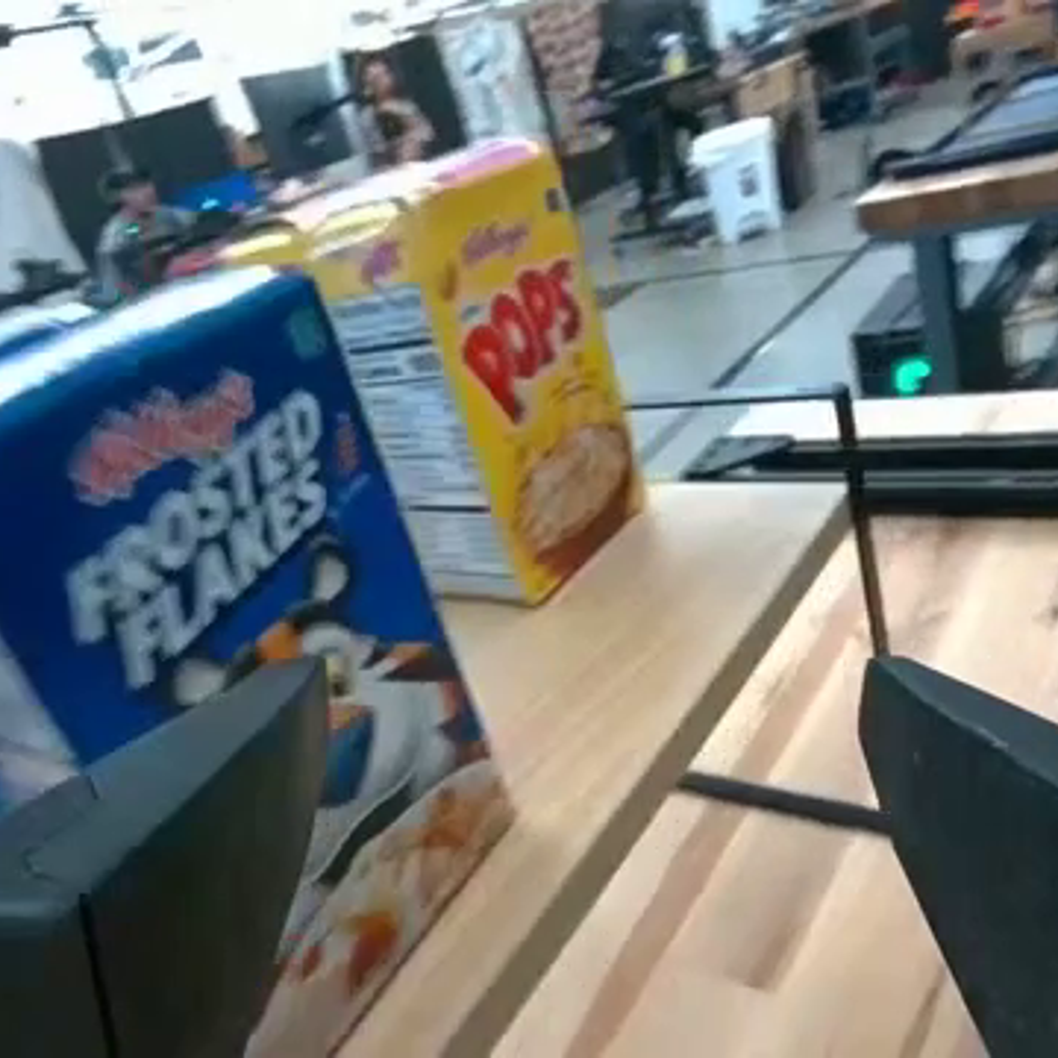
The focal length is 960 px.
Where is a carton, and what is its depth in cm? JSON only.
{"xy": [439, 248], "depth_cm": 25.1}
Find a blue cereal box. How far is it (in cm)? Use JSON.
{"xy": [107, 518], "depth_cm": 13.1}
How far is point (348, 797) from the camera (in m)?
0.166
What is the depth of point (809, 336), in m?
3.688
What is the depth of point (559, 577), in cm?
29.4
